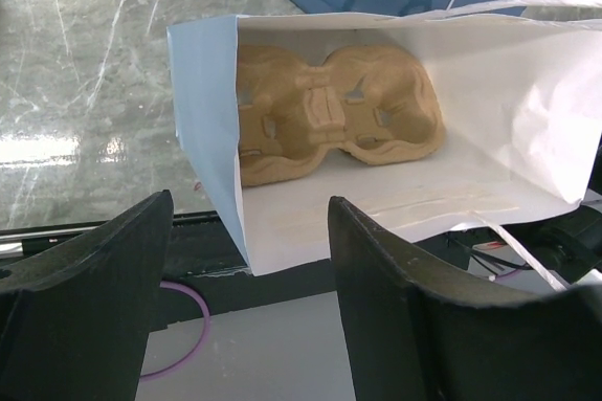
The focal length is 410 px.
Before grasping the bag at (516,82), should you move the gripper right?
Options: Yes | No
Yes
Tool tip moves 0.19 m along its heading. Still short of the bag at (516,82) afterwards?
Options: No | Yes
No
